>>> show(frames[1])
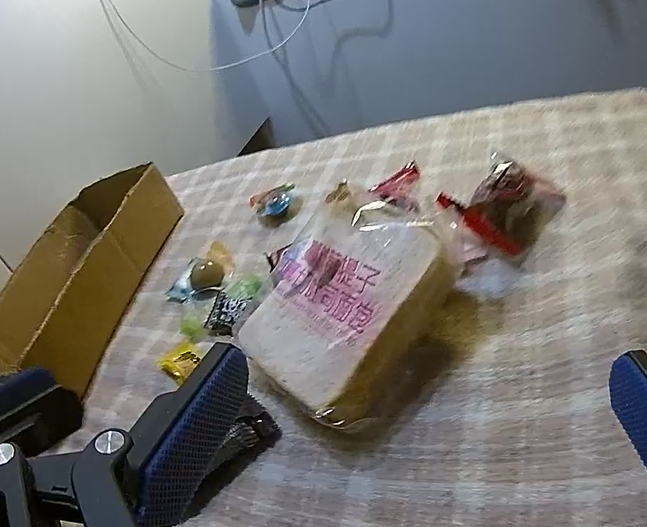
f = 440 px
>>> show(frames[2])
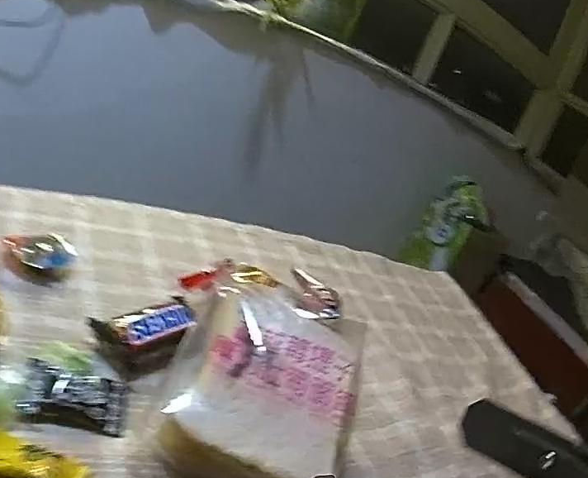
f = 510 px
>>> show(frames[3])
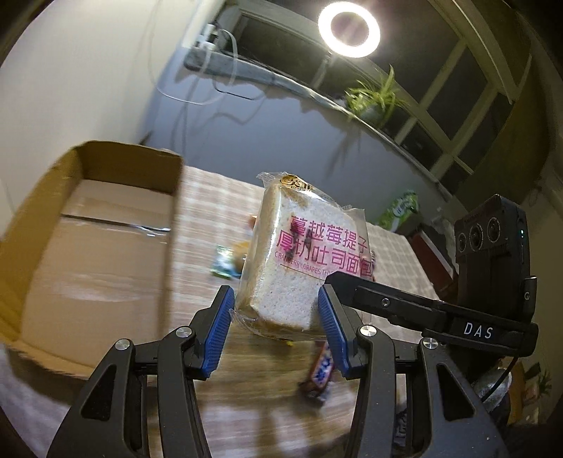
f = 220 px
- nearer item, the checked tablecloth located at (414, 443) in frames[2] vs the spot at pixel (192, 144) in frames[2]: The checked tablecloth located at (414, 443) in frames[2]
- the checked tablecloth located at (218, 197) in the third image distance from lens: 32.3cm
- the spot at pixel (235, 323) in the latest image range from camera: 20.1cm
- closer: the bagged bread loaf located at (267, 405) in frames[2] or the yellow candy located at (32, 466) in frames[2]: The yellow candy
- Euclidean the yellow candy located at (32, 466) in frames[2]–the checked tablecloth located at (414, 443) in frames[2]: 23.7cm
